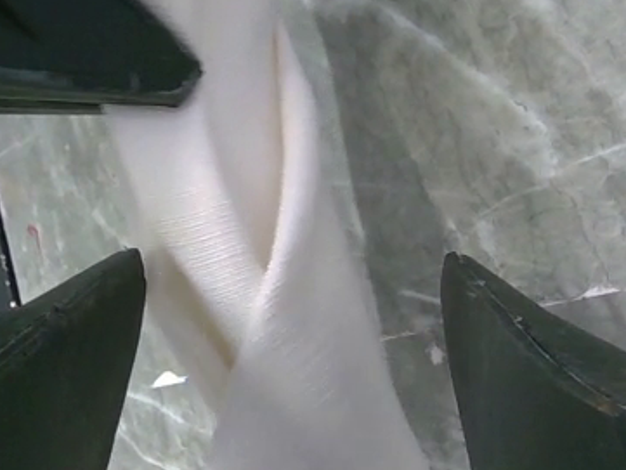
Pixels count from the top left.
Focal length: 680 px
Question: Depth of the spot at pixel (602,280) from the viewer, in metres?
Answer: About 0.186 m.

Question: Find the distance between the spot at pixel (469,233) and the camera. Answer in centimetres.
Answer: About 20.9 cm.

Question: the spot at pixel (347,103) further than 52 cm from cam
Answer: No.

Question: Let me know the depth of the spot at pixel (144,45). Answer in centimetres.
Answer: About 14.9 cm.

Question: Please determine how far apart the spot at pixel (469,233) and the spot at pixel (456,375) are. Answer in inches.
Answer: About 3.2 in.

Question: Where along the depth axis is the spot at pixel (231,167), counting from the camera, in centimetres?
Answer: About 15.1 cm.

